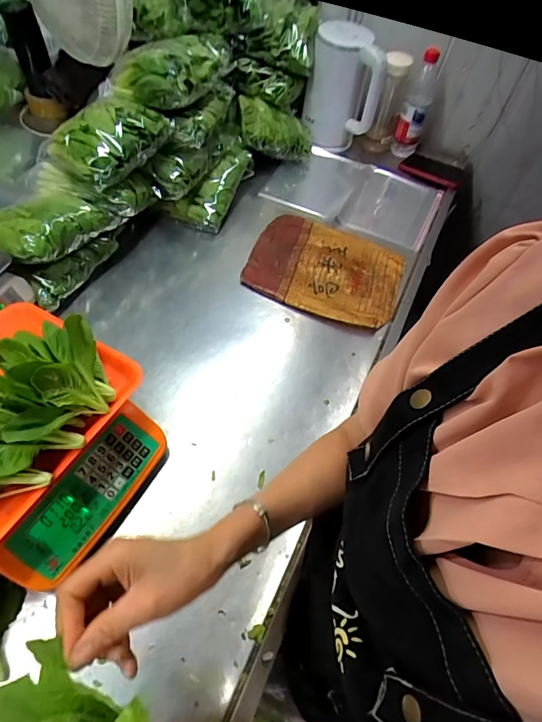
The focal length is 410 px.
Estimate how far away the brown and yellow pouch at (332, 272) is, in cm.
82.2
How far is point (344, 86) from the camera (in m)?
0.902
